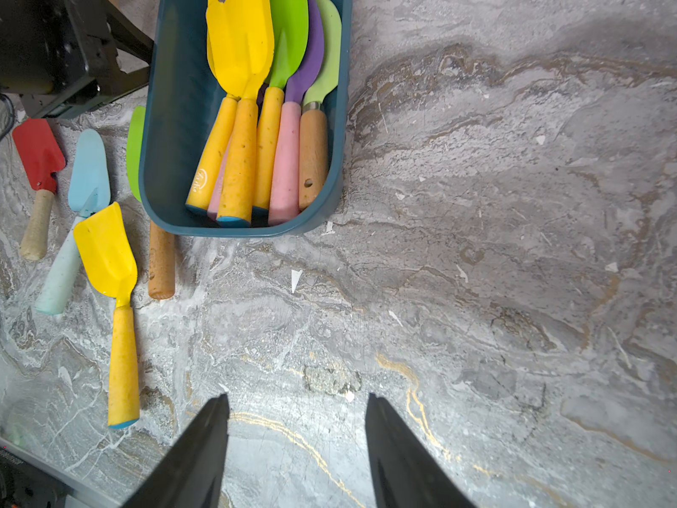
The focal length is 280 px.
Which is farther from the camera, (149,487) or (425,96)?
(425,96)

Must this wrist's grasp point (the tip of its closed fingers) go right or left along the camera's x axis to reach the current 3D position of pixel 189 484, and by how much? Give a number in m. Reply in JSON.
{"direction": "left", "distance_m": 0.021}

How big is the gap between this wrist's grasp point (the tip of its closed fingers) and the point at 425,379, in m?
0.142

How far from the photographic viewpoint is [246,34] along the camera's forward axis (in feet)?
0.712

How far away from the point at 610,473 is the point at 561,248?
123mm

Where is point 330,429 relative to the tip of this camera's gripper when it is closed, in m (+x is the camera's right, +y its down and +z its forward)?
(0.005, 0.077, 0.127)

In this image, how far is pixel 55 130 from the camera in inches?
12.90

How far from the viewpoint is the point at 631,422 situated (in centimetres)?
19.0

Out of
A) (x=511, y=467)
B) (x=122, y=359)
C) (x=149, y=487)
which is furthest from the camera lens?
(x=122, y=359)

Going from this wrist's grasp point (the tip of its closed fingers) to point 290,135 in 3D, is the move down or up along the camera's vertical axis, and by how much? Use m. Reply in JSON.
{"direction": "up", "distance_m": 0.133}

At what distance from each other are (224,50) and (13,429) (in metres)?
0.470

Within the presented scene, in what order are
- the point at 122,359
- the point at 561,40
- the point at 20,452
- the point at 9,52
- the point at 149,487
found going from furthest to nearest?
the point at 20,452
the point at 122,359
the point at 561,40
the point at 9,52
the point at 149,487

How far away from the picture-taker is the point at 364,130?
0.788ft

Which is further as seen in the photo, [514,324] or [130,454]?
[130,454]

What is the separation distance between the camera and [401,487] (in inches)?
2.80

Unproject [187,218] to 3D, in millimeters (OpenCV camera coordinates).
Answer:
(-123, -27, 215)

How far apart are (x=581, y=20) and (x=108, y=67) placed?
1.056 ft

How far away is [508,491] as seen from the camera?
19.7 cm

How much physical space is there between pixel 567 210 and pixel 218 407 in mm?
232

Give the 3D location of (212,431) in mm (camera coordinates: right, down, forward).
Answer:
(-35, 46, 75)

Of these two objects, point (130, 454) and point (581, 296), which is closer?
point (581, 296)

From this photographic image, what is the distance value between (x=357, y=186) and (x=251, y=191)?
8.6 centimetres

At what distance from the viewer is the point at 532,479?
196 millimetres

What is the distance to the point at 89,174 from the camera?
0.961 feet

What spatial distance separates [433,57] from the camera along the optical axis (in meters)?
0.235

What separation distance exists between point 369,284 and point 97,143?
33.4cm

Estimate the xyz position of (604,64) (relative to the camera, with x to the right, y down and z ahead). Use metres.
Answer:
(0.171, -0.116, 0.212)
